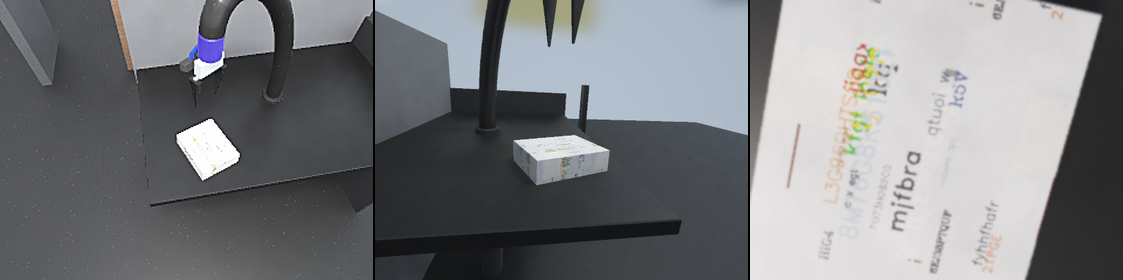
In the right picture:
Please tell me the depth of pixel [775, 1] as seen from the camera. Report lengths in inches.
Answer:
14.3 in
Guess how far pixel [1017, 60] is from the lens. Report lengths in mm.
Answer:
327 mm
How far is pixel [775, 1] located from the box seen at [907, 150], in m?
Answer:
0.118 m
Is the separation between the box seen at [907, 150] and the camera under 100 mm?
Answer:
no
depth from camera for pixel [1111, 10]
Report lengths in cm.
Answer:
38.1 cm
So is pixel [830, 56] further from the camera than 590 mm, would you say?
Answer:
no
